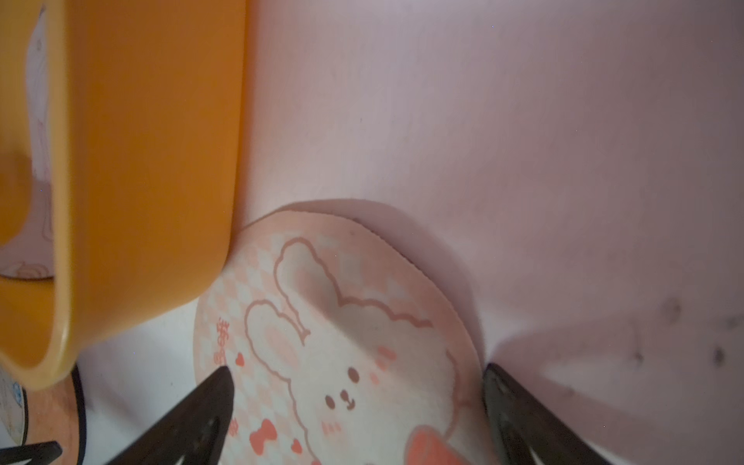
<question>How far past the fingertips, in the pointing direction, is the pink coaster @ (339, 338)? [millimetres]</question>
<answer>20 millimetres</answer>
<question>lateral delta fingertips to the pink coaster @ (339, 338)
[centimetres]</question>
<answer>left by 1.1 centimetres</answer>
